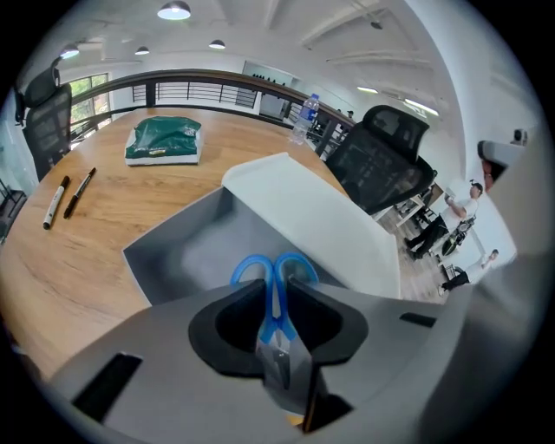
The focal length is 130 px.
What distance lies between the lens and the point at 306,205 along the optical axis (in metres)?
0.155

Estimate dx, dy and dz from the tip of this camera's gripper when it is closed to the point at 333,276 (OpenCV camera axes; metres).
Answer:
(0.047, 0.002, 0.005)

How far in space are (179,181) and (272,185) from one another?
0.179 meters

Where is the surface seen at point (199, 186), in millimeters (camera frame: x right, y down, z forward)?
(-139, -60, 212)

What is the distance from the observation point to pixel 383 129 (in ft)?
1.347

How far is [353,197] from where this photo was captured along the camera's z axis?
1.802 feet

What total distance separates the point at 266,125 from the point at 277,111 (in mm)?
5868

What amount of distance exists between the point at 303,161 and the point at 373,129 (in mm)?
426

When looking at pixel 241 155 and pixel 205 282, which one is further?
pixel 241 155

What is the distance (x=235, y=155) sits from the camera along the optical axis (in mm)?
310

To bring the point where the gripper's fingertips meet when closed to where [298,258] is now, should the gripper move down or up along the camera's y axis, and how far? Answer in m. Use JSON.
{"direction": "up", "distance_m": 0.021}

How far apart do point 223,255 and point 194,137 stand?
0.784 ft

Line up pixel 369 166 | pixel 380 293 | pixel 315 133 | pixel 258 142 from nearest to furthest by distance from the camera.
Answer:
pixel 380 293, pixel 258 142, pixel 369 166, pixel 315 133

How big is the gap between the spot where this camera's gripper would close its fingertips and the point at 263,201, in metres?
0.080

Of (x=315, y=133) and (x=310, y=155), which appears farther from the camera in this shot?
(x=315, y=133)

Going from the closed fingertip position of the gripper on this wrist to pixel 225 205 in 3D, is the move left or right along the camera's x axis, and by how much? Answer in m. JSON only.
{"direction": "left", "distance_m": 0.077}

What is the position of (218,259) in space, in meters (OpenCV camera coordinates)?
(-0.070, 0.049, 0.147)

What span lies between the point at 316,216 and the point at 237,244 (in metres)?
0.107

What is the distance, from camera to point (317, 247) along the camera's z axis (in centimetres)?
12.4

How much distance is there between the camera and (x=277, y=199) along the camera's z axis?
0.145 meters

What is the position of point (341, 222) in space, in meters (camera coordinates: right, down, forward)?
(0.082, 0.004, 0.157)

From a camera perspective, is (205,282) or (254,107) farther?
(254,107)

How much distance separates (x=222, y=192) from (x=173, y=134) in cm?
19.5

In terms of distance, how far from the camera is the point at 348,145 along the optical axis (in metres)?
0.595

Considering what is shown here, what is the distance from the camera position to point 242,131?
1.443 feet

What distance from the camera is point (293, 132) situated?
1.702 feet

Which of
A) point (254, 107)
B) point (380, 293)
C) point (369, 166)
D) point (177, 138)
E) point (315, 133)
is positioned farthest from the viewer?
point (254, 107)
